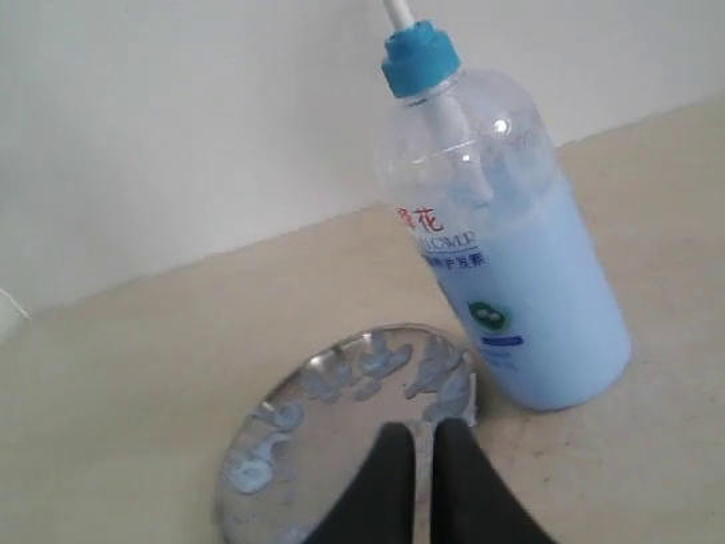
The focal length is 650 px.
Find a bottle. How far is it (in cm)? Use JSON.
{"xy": [472, 179], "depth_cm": 30.8}
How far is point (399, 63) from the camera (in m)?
0.302
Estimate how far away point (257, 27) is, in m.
0.661
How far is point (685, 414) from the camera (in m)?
0.337
